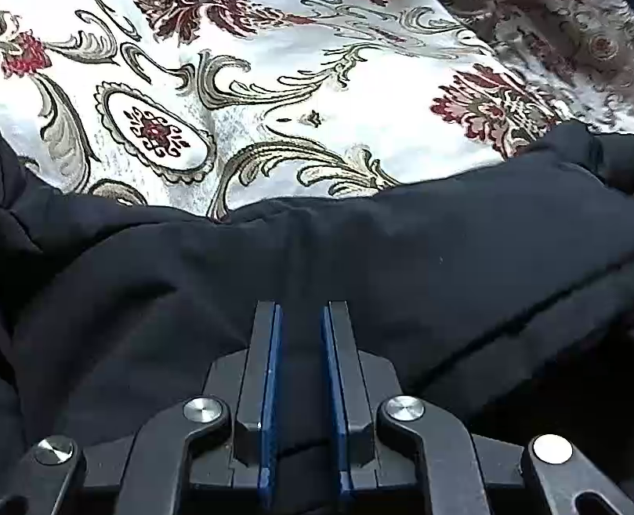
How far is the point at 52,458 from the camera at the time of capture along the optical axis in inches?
2.59

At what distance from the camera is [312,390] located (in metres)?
0.111

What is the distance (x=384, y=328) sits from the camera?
13.0 cm

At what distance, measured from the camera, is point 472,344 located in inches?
4.99

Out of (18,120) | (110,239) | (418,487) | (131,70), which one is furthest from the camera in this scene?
(131,70)

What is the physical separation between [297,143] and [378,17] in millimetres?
315

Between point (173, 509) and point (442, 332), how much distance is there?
0.291 feet

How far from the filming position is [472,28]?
2.088 ft

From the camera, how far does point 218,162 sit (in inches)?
10.42

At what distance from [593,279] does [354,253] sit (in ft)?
0.249

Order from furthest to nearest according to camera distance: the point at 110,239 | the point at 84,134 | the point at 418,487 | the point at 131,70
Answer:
1. the point at 131,70
2. the point at 84,134
3. the point at 110,239
4. the point at 418,487

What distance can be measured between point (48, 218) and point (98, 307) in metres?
0.038

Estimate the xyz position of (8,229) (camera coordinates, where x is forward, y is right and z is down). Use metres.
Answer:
(0.127, -0.094, -0.006)

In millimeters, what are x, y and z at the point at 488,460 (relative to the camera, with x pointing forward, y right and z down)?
(74, 29, 35)

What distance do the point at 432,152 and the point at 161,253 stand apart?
191 mm

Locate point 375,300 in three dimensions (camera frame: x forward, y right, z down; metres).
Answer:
(0.134, 0.016, 0.012)

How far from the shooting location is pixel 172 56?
12.44 inches

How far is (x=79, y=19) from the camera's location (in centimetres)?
25.5

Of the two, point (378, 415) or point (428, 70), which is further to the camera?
point (428, 70)

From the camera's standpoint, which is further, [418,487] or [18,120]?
[18,120]

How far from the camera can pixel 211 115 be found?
0.284 meters

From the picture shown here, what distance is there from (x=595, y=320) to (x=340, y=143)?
0.592 ft
